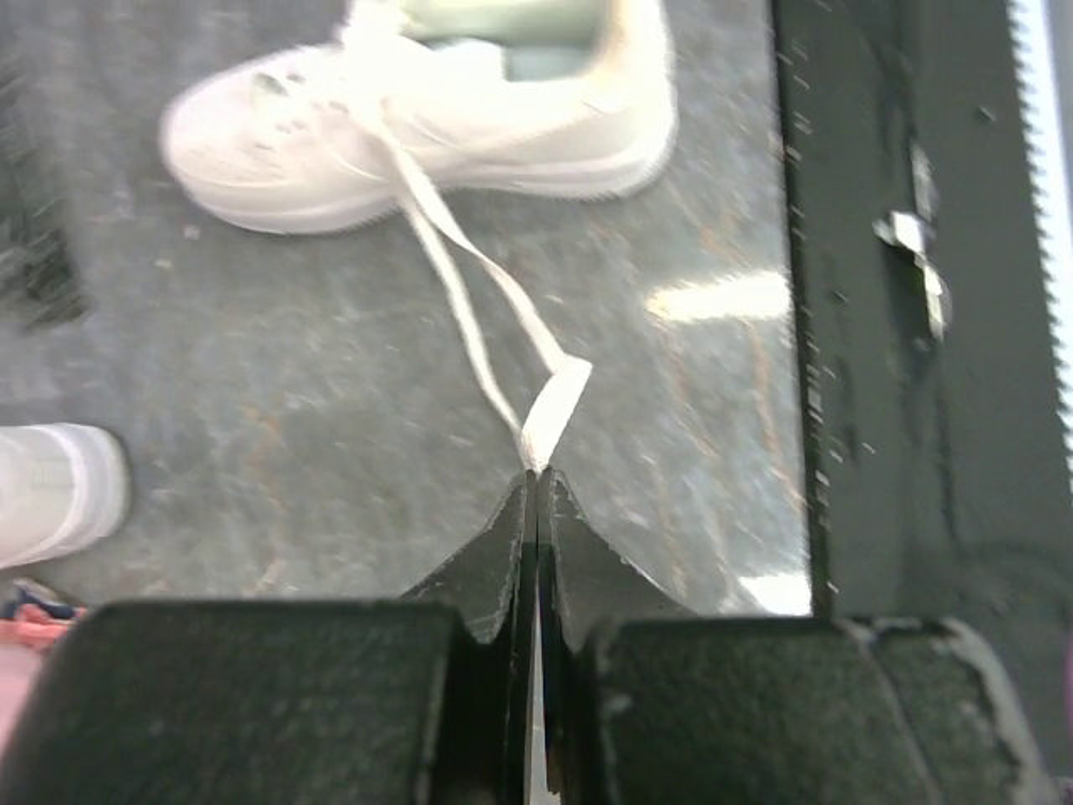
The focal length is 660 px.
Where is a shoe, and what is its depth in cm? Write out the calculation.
Location: (64, 478)
Endpoints: (65, 425), (65, 554)
Span in the image = 554 - 425 = 129 px
Actual span: about 7.5 cm
Distance from the camera = focal length * actual span / span in the image = 660 * 7.5 / 129 = 38.4 cm
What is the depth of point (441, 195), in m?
0.380
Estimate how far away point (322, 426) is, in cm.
38.1
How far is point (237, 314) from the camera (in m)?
0.396
